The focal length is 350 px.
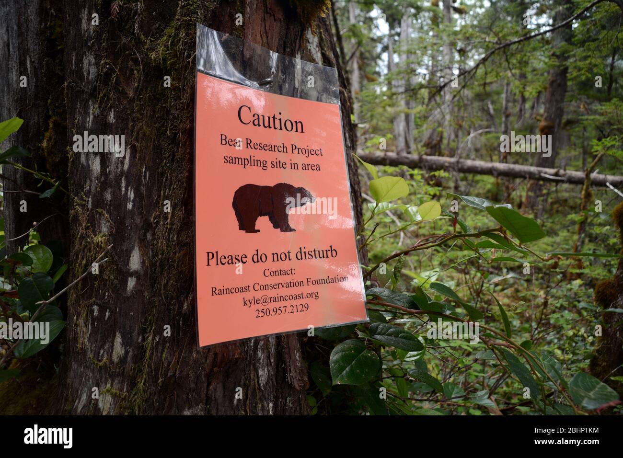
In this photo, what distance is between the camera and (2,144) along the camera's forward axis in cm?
131

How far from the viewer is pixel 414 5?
30.5 ft

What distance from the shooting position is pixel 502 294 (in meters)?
4.57

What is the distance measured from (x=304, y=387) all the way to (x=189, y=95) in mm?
926

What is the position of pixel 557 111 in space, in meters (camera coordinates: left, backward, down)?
(-4.89, -6.90, -2.34)

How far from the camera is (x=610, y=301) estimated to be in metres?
1.90

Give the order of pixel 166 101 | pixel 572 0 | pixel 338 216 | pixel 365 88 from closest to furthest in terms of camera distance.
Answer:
pixel 166 101 < pixel 338 216 < pixel 572 0 < pixel 365 88

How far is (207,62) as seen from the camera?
950mm

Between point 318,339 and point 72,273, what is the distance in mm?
849

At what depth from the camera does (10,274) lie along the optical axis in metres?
1.19

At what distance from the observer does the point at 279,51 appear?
1105mm

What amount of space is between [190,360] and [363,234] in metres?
0.88

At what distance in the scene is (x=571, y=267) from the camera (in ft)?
11.4

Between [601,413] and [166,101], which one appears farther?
[601,413]

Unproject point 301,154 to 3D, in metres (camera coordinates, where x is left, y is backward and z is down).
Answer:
(0.03, -1.09, -0.24)

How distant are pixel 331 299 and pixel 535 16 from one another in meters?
9.46

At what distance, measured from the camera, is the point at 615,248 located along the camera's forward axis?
313cm

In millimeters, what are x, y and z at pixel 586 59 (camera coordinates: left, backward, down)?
(-3767, -4738, -2325)

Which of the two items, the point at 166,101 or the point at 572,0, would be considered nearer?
the point at 166,101

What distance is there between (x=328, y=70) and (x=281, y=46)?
0.23 meters

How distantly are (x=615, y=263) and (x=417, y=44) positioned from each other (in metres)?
4.66

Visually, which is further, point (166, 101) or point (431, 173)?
point (431, 173)

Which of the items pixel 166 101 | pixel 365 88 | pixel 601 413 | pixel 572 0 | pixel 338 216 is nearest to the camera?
pixel 166 101
